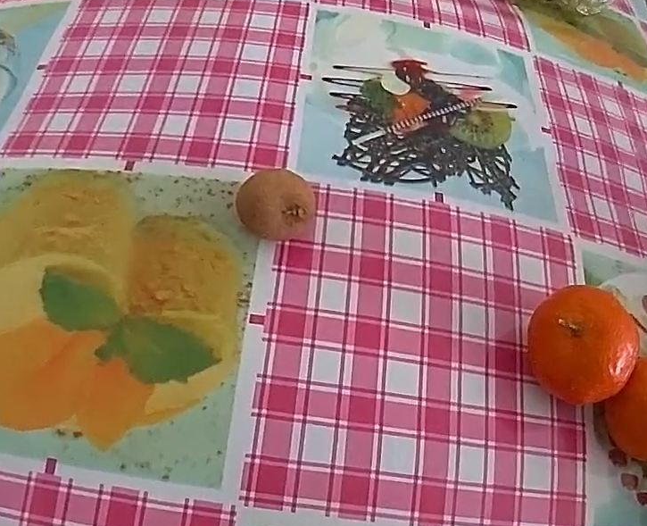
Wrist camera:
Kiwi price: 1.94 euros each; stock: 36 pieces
**Question:** What is the distance between the camera and the point at (x=330, y=189)? Reply in plain English.
**Answer:** Maybe 215 millimeters.

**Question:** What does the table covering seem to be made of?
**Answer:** Printed plastic or vinyl

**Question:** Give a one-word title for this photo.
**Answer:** Fruit

**Question:** Give the range difference of the point at (x=638, y=240) relative to the point at (x=275, y=283). Reply in plain English.
**Answer:** Around 40 millimeters deeper.

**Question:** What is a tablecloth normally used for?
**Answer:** It is used to cover and protect a table.

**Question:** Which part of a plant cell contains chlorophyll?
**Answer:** The chloroplasts

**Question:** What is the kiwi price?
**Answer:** The kiwi price is 1.94 euros each.

